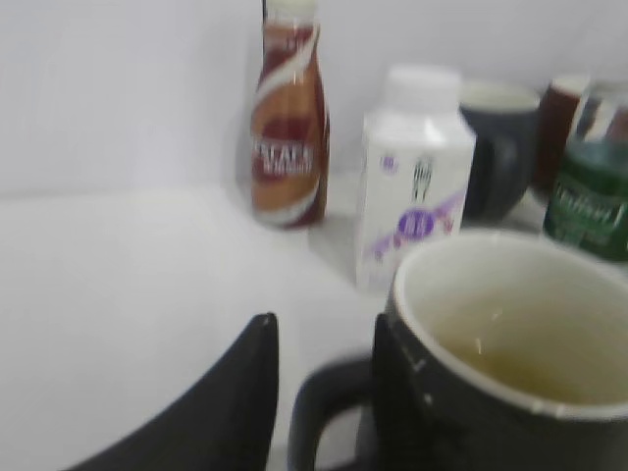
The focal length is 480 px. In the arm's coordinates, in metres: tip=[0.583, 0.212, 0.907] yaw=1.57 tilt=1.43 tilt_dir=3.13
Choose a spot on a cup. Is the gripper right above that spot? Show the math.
Cup: at (462, 431)
Spot straight below the gripper: (316, 409)
Error right in the picture ≈ 0.017 m
Error up in the picture ≈ -0.043 m
Picture right, in the arm's axes = (cos(yaw), sin(yaw)) = (cos(1.57), sin(1.57)) = (0.001, 1.000)
Picture up, in the arm's axes = (-sin(yaw), cos(yaw)) = (-1.000, 0.001)
Move = error right * picture right + error up * picture up = 0.017 * (0.001, 1.000) + (-0.043) * (-1.000, 0.001) = (0.043, 0.017) m
Goal = tip + move = (0.583, 0.212) + (0.043, 0.017) = (0.626, 0.229) m
Distance to move = sqrt(0.043^2 + 0.017^2) = 0.046 m
Lined up (within 0.02 m)? 0.046 >= 0.02, so no
